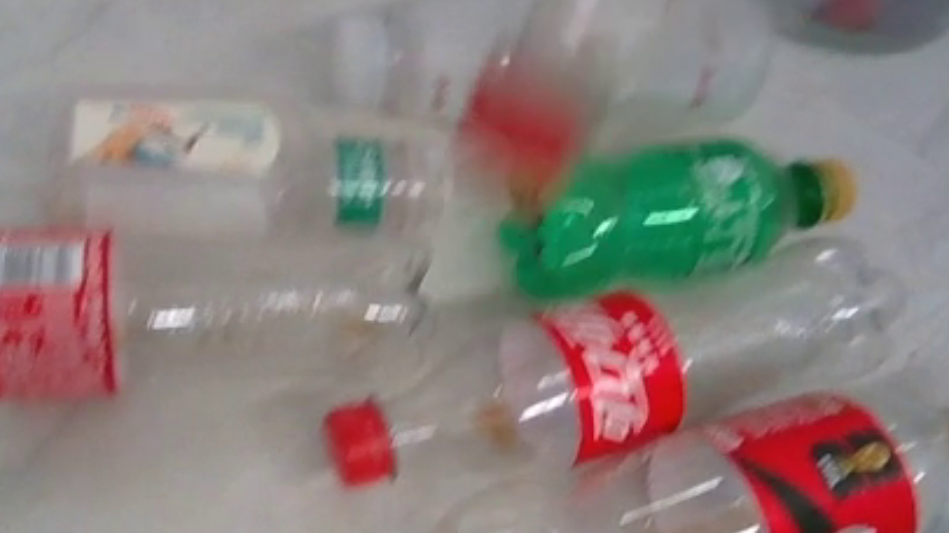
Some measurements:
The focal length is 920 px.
A horizontal line sweeps up the photo from the bottom edge. Which of the green bottle at <686, 209> or the white bottle at <744, 513> does it touch first?
the white bottle
Which would you need a bigger bag to carry, the green bottle at <686, 209> or the red cap at <358, 440>?
the green bottle
Taking horizontal pixel position as a number rising toward the right, does the white bottle at <744, 513> score higher than the red cap at <358, 440>?
yes
Which way would a fan aimed from the green bottle at <686, 209> at the red cap at <358, 440> push the air, left or right as seen by the camera?
left
Standing equally far from each, which of the red cap at <358, 440> or the white bottle at <744, 513> would call for the longer focal length to fill the shot?
the red cap
